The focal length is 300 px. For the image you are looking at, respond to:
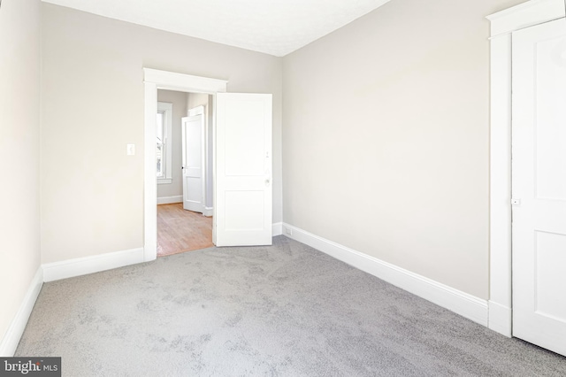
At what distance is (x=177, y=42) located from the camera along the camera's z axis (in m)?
3.62

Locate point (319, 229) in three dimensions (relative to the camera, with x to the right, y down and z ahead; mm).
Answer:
(485, 544, 3904)

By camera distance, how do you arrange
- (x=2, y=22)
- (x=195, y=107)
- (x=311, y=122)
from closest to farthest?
(x=2, y=22)
(x=311, y=122)
(x=195, y=107)

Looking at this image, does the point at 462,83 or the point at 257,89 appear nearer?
the point at 462,83

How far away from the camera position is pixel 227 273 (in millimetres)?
3129

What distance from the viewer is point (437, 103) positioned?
2457 mm

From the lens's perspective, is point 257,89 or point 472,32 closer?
point 472,32

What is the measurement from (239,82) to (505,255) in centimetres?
358

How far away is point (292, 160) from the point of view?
438cm

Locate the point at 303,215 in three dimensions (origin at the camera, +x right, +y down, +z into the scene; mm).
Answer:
(295, 384, 4199)

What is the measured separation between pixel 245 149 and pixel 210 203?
254 cm

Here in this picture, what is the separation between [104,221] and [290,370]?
2631mm

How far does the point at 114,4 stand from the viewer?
9.62ft

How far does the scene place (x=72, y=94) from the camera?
302cm

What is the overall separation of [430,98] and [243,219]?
105 inches

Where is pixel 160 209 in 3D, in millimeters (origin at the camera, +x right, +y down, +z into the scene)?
(-2853, 484, 6879)

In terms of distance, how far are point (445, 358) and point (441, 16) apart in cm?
252

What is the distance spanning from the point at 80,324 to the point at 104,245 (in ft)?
4.12

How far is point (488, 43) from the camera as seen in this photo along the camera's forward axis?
2105 mm

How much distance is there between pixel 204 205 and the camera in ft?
20.5

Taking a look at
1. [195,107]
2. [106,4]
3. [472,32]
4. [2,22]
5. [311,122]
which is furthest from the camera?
[195,107]

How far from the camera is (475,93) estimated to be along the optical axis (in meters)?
2.20

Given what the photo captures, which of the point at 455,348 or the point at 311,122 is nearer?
the point at 455,348
